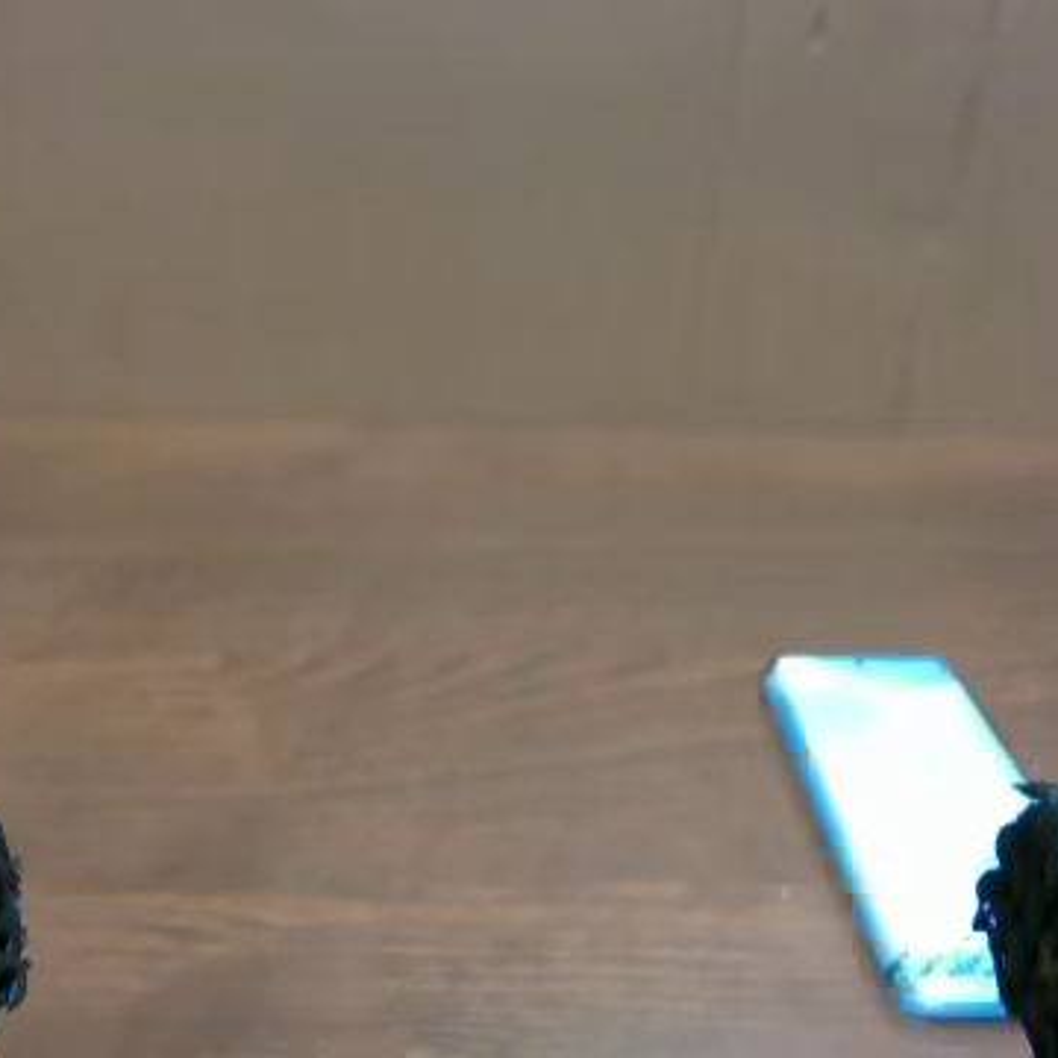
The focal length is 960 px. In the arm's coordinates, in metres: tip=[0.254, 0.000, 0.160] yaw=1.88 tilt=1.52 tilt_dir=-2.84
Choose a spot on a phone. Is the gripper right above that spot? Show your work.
Phone: at (903, 762)
Spot straight below the gripper: below the picture
Error right in the picture ≈ 0.163 m
Error up in the picture ≈ 0.196 m
Picture right, in the arm's axes = (cos(yaw), sin(yaw)) = (cos(1.88), sin(1.88)) = (-0.304, 0.953)
Picture up, in the arm's axes = (-sin(yaw), cos(yaw)) = (-0.953, -0.304)
Move = error right * picture right + error up * picture up = 0.163 * (-0.304, 0.953) + 0.196 * (-0.953, -0.304) = (-0.236, 0.096) m
Target = tip + move = (0.254, 0.000) + (-0.236, 0.096) = (0.018, 0.096) m
Distance to move = sqrt((-0.236)^2 + 0.096^2) = 0.255 m
Lined up (within 0.02 m)? 0.255 >= 0.02, so no
